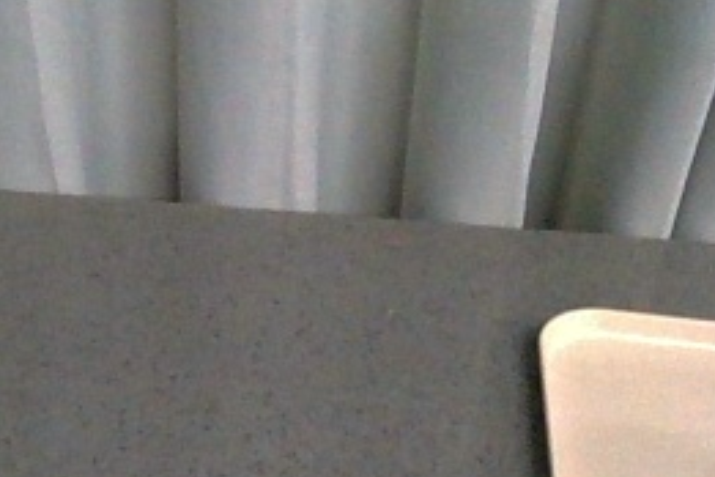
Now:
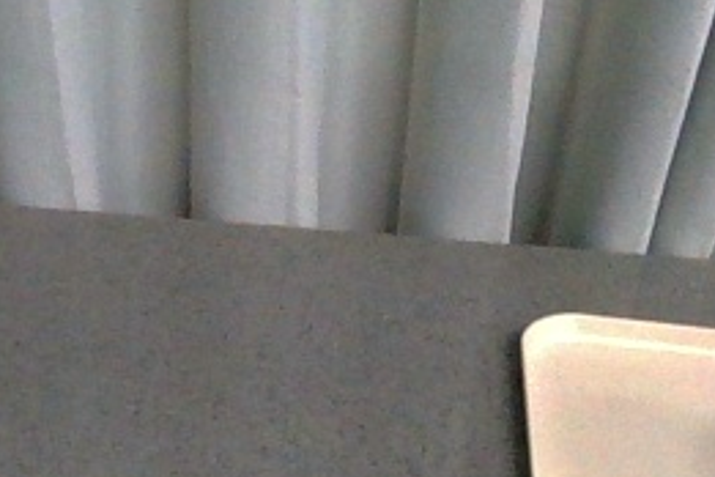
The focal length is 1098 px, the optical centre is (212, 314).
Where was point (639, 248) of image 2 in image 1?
[663, 232]
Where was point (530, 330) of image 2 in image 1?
[547, 328]
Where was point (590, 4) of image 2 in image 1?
out of view
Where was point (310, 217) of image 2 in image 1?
[308, 199]
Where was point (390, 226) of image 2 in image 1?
[393, 207]
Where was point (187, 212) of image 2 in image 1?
[176, 193]
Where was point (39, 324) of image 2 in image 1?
[16, 323]
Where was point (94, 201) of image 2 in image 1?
[76, 182]
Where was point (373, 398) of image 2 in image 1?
[378, 405]
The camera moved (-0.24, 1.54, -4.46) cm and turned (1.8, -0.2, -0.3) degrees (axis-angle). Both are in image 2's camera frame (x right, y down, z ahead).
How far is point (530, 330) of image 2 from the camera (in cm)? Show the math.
Match in image 1: (547, 328)
Lens distortion: small
Corrected for the turn = (547, 328) rotated by (-1.8, 0.2, 0.3) degrees = (551, 364)
Shift in y = 364 - 330 = 34 px
Pixels from centre = 364 - 314 = 50 px
Depth = (focal length · move down - pixels from centre · move ahead) / shift = (1098 · 1.54 - 50 · (-4.46)) / 34 = (1690.92 - (-223)) / 34 = 1913.92 / 34 = 56.3 cm
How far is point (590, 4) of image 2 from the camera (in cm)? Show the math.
Match in image 1: out of view, so can't triangulate
Estimated depth ≈ 61.0 cm
